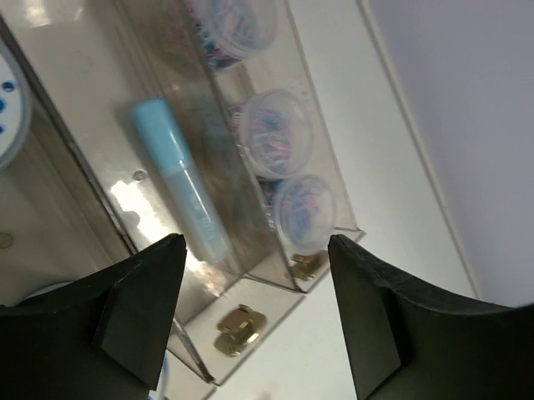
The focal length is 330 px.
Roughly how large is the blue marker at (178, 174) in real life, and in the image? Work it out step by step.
Actual size ≈ 12.2 cm
Edges: (145, 102), (219, 262)
Size in pixels = √((219 - 145)² + (262 - 102)²) = 176 px
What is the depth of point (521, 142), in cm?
41.7
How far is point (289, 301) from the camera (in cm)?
22.1
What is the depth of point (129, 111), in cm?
20.4
